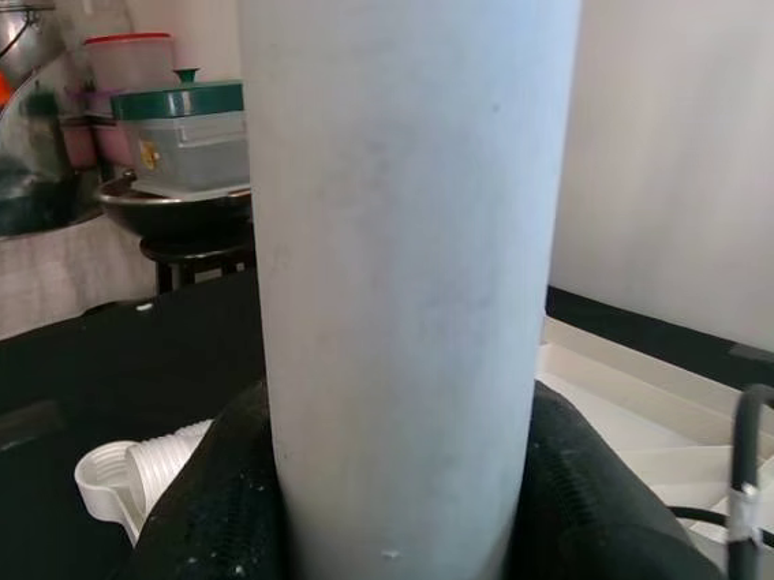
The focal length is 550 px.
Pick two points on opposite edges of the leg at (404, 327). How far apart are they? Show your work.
Actual size ~ 3.1 cm
Edge pixels: (264, 327), (541, 327)
Apparent size = 541 - 264 = 277 px
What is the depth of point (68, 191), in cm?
111.0
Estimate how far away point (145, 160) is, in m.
1.02
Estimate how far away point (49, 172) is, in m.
1.07
